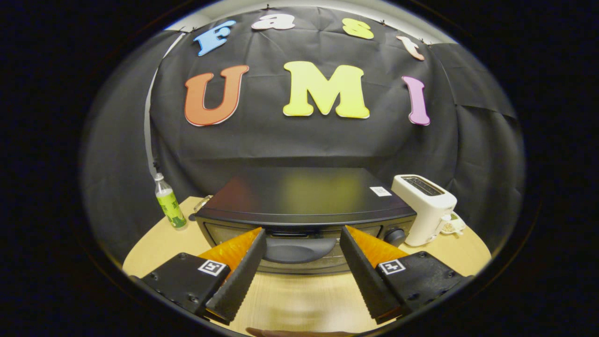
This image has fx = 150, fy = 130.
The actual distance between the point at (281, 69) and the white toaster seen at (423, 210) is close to 72cm.
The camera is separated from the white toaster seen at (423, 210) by 26cm.
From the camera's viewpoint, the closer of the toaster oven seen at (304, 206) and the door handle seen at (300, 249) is the door handle.
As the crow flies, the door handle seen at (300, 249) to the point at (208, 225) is 14cm.
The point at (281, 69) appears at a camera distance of 47cm.
